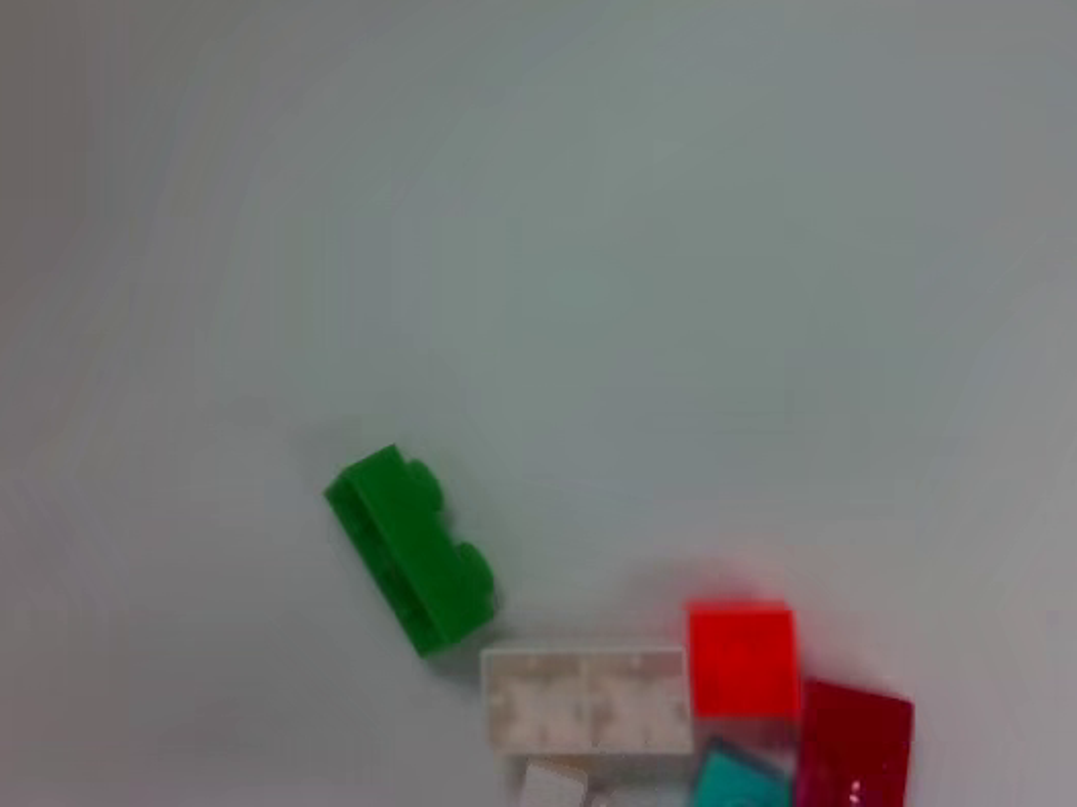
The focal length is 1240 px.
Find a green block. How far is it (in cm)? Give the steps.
Location: (414, 545)
Opposite edges: (363, 458), (470, 638)
Span in pixels = sqrt((470 - 363)^2 + (638 - 458)^2) = 209 px
Physical span ≈ 3.2 cm
Distance from the camera = focal length * physical span / span in pixels = 1240 * 3.2 / 209 = 19.0 cm
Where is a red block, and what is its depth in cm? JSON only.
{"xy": [746, 660], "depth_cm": 18.8}
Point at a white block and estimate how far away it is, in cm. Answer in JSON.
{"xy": [584, 699], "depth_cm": 19.1}
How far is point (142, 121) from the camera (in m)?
0.215
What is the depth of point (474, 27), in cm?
20.6
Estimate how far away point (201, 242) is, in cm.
21.3
